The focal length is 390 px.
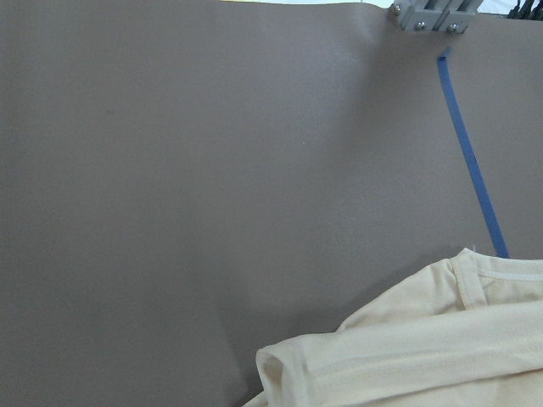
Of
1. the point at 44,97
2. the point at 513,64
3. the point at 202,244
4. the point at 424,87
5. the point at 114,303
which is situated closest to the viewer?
the point at 114,303

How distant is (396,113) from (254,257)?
17.2 cm

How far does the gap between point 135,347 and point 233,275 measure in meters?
0.070

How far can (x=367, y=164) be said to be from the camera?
30.1cm

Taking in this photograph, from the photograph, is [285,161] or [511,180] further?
[511,180]

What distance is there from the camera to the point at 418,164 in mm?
309

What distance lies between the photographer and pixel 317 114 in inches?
12.29

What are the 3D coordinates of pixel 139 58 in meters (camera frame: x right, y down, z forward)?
(-0.103, -0.115, 0.306)

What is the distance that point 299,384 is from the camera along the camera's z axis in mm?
230

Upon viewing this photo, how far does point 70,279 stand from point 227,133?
0.469ft

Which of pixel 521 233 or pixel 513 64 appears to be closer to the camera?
pixel 521 233

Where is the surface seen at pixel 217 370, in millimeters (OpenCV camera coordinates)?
(-32, 96, 230)

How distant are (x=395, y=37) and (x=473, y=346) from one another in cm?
26.5

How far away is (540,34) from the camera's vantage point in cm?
39.3

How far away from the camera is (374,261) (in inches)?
10.66

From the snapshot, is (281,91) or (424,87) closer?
(281,91)

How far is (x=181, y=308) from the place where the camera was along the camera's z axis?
0.787ft

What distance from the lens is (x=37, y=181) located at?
0.256m

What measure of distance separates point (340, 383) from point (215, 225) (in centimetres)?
12.5

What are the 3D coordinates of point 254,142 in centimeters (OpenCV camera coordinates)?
(-1.3, -4.7, 29.3)

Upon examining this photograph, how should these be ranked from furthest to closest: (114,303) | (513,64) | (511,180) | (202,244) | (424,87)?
(513,64) → (424,87) → (511,180) → (202,244) → (114,303)

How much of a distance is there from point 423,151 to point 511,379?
0.170m

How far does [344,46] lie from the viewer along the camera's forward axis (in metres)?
0.345
